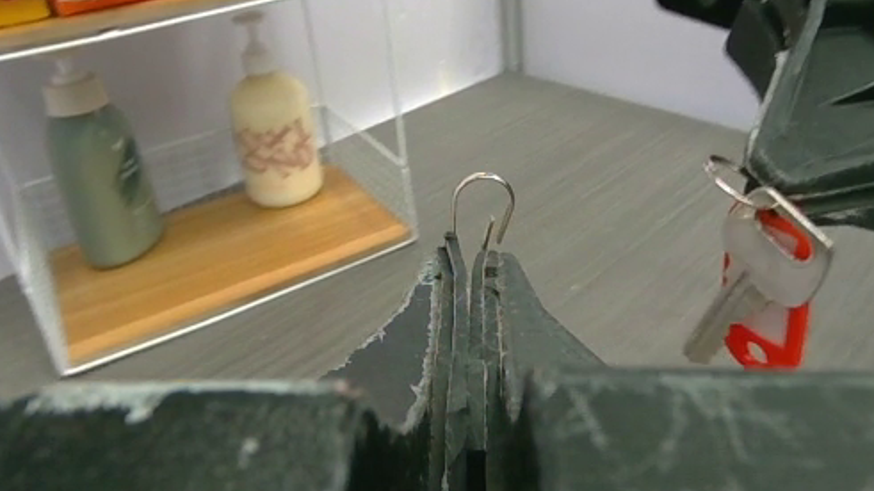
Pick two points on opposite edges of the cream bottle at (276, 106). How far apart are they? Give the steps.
Real span: about 7.4 cm
Endpoints: (231, 117), (309, 99)
Span in the image = sqrt((309 - 231)^2 + (117 - 99)^2) = 80 px
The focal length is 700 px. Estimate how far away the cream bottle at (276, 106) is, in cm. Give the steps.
Depth = focal length * real span / span in the image = 700 * 7.4 / 80 = 64.8 cm
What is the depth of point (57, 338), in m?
0.519
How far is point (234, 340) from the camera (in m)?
0.538
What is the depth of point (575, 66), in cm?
100.9
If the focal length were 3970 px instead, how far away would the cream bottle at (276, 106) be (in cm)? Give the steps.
Depth = focal length * real span / span in the image = 3970 * 7.4 / 80 = 367.2 cm
